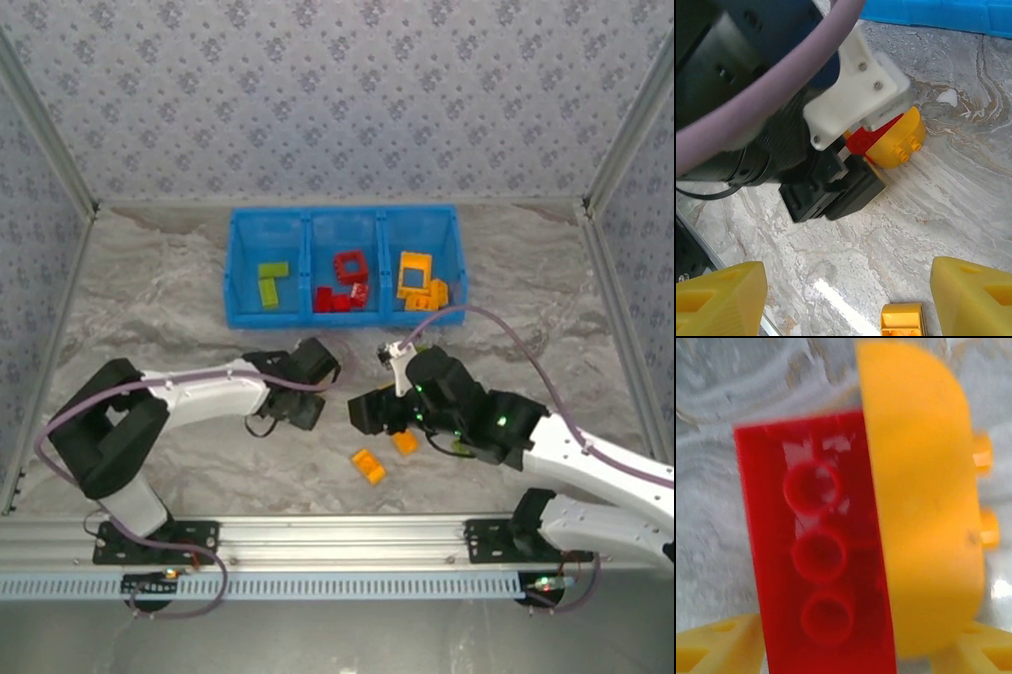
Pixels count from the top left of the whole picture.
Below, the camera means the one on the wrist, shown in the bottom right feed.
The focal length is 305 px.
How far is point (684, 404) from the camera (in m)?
0.092
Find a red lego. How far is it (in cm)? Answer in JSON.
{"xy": [818, 578], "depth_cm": 7.4}
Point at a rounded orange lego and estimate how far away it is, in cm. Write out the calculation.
Location: (922, 500)
Endpoints: (875, 501), (977, 487)
Span in the image = √((977 - 875)² + (501 - 487)²) = 103 px
Actual span ≈ 1.9 cm
Depth = focal length · actual span / span in the image = 305 · 1.9 / 103 = 5.6 cm
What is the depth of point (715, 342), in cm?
8.9
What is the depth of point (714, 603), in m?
0.101
